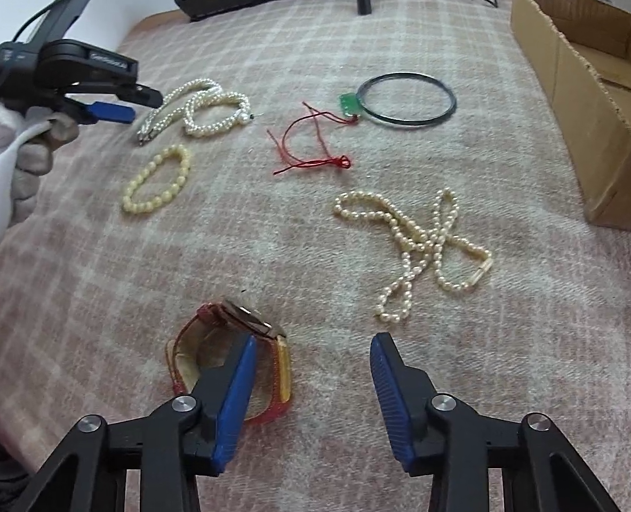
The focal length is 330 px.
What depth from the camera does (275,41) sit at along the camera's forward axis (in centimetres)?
29.6

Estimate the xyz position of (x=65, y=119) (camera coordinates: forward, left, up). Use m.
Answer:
(0.186, 0.197, 0.108)

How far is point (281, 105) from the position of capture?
23.0 centimetres

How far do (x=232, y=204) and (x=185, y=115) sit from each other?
0.12 metres

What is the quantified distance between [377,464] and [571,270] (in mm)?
130

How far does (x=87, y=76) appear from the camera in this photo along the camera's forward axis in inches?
6.84

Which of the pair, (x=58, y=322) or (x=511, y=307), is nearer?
(x=511, y=307)

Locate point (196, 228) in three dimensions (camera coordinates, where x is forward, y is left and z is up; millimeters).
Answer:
(191, 73, 17)

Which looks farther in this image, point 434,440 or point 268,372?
point 268,372

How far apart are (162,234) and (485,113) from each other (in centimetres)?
22.9

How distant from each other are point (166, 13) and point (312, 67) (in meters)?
0.50

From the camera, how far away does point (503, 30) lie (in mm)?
241

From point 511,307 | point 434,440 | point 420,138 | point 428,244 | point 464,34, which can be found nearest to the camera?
point 434,440

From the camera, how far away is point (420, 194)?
16.7cm

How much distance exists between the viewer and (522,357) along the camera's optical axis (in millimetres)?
118

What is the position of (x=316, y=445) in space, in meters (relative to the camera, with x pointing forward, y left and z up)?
(0.123, 0.000, -0.080)

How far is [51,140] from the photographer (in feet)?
0.59

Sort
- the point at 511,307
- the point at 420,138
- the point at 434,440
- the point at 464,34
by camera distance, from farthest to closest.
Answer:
the point at 464,34 > the point at 420,138 > the point at 511,307 > the point at 434,440

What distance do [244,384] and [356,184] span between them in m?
0.13

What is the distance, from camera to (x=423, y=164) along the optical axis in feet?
0.57

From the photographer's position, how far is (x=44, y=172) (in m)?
0.18

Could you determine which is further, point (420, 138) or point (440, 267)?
point (420, 138)
